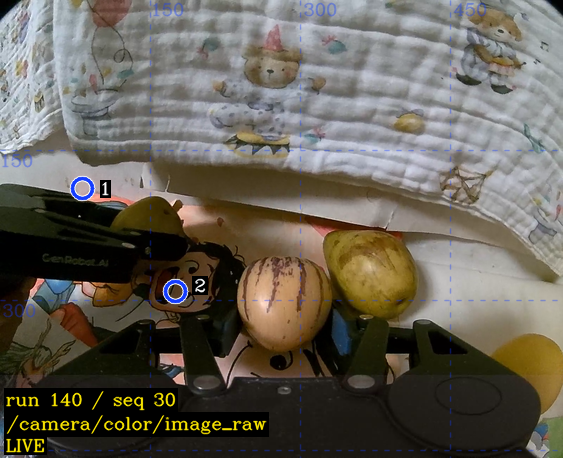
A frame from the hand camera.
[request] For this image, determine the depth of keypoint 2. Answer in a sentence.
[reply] That's 18.2 cm.
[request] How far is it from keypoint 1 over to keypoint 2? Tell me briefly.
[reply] About 22.8 cm.
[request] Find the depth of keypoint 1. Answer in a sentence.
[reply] It's about 26.4 cm away.
